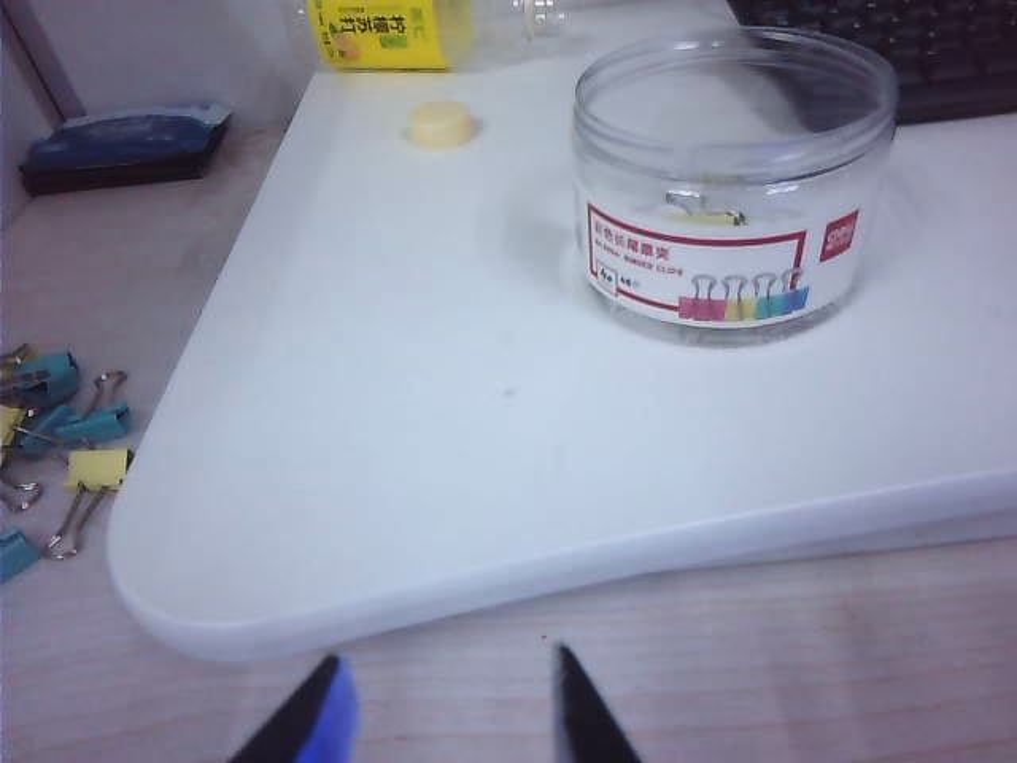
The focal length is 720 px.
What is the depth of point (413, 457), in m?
0.211
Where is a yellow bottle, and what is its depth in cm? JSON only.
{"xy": [369, 32], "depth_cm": 43.8}
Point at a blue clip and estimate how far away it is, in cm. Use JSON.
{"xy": [58, 388], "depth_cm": 33.2}
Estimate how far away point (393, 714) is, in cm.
21.5
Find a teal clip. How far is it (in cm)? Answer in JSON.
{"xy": [19, 555], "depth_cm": 26.7}
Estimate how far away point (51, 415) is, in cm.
32.0
